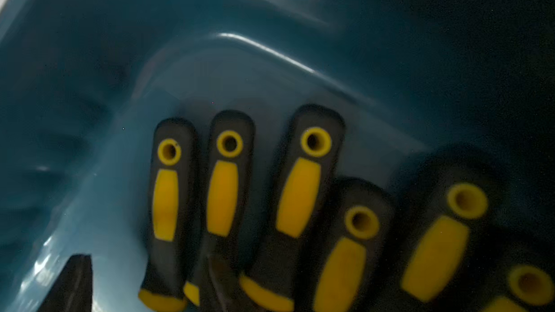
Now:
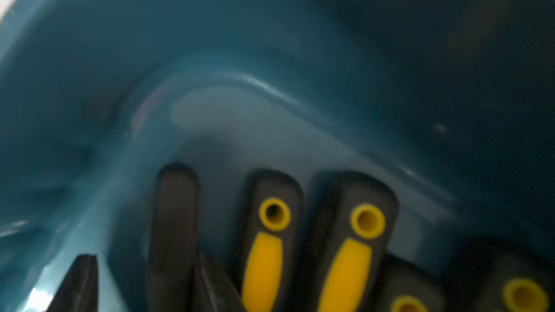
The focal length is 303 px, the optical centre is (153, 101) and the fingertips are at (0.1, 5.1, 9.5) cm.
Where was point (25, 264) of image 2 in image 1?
[48, 206]
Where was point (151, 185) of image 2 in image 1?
[155, 137]
